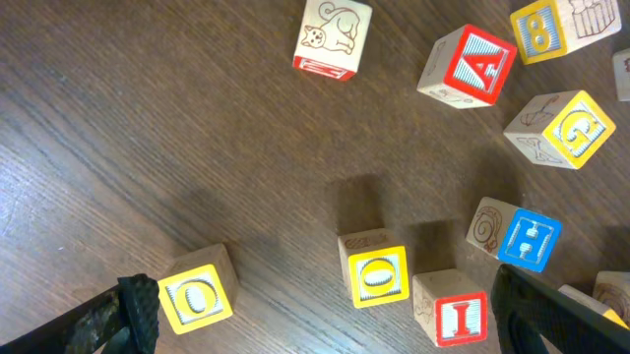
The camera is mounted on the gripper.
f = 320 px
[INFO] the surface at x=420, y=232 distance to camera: 7.9 inches
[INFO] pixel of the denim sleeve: Denim sleeve not visible
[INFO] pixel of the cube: x=472, y=63
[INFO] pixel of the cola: Cola not visible
